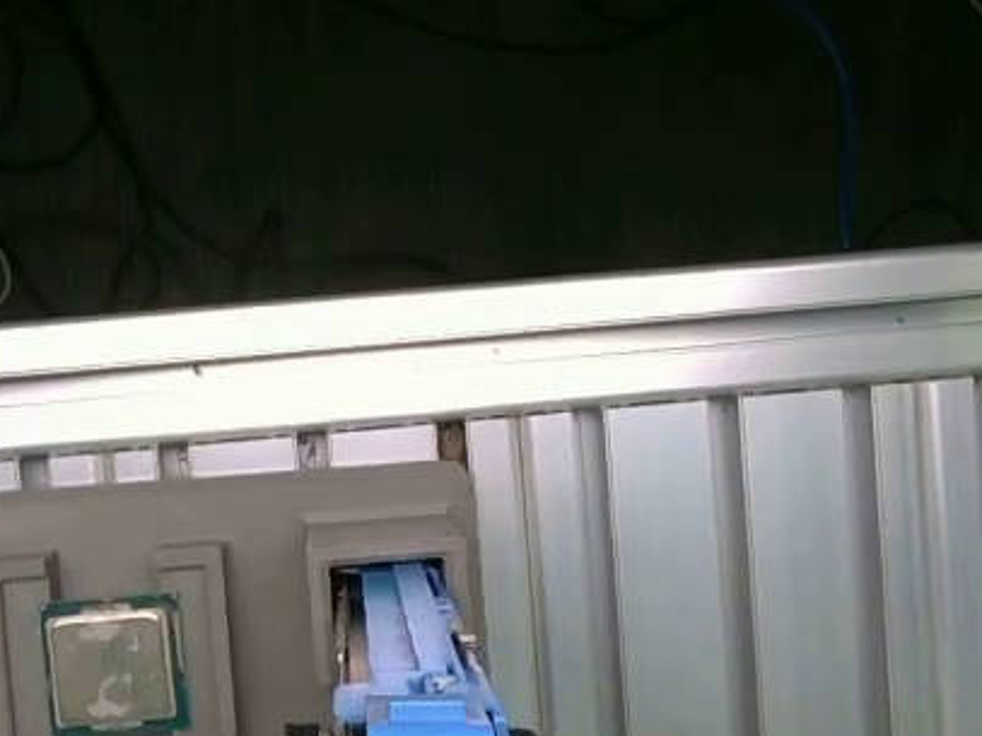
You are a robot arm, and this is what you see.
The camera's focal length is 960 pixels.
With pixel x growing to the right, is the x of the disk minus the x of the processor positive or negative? positive
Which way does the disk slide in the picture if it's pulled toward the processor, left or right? left
